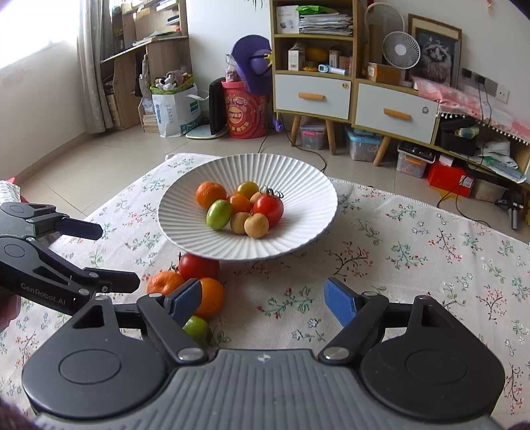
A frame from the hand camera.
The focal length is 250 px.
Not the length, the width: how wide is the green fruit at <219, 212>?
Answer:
The physical width of the green fruit at <219, 212> comes out to 2.6 centimeters.
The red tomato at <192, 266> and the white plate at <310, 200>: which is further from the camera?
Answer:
Of the red tomato at <192, 266> and the white plate at <310, 200>, the one farther from the camera is the white plate.
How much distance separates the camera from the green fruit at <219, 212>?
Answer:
The green fruit at <219, 212> sits 26.1 centimeters from the camera.
